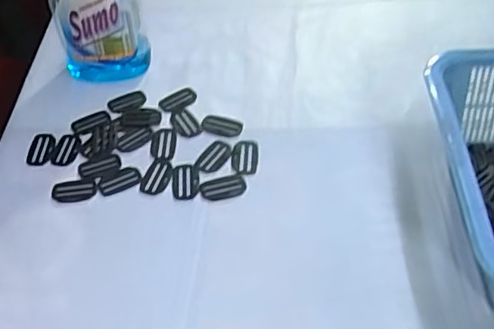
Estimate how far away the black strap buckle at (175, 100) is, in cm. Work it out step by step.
Opposite edges: (161, 109), (195, 92)
Physical span ≈ 4.6 cm
Span in pixels = sqrt((195 - 161)^2 + (109 - 92)^2) = 38 px
Focal length ≈ 570 px
Distance = focal length * physical span / span in pixels = 570 * 4.6 / 38 = 69.0 cm
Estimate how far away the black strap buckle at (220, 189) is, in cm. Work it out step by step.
Opposite edges: (200, 193), (246, 183)
Physical span ≈ 4.9 cm
Span in pixels = sqrt((246 - 200)^2 + (193 - 183)^2) = 47 px
Distance = focal length * physical span / span in pixels = 570 * 4.9 / 47 = 59.4 cm
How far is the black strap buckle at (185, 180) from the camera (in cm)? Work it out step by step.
Opposite edges: (186, 164), (186, 200)
Physical span ≈ 3.8 cm
Span in pixels = 200 - 164 = 36 px
Distance = focal length * physical span / span in pixels = 570 * 3.8 / 36 = 60.2 cm
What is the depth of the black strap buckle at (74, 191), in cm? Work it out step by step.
Opposite edges: (51, 195), (97, 188)
Physical span ≈ 4.9 cm
Span in pixels = sqrt((97 - 51)^2 + (195 - 188)^2) = 47 px
Distance = focal length * physical span / span in pixels = 570 * 4.9 / 47 = 59.4 cm
